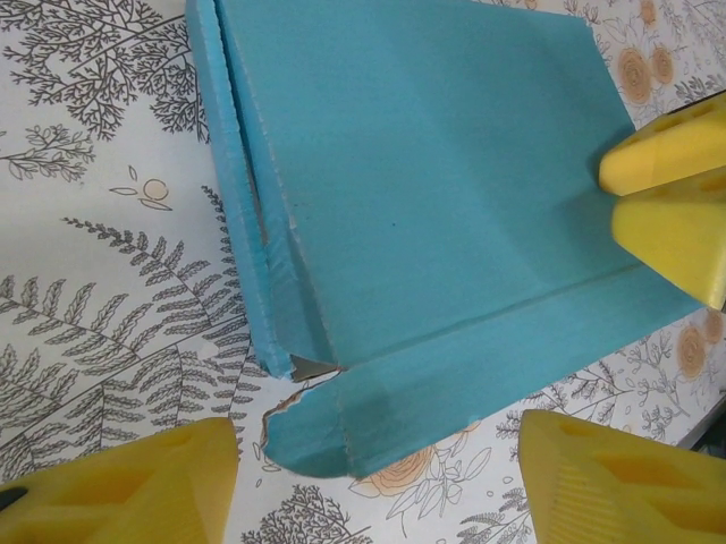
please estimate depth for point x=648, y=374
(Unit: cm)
Around 29.3 cm
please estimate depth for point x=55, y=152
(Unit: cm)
Around 13.5 cm
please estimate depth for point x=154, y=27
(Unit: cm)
Around 15.1 cm
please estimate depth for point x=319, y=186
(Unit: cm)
Around 12.8 cm
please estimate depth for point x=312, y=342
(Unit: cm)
Around 11.8 cm
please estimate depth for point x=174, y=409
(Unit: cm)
Around 14.9 cm
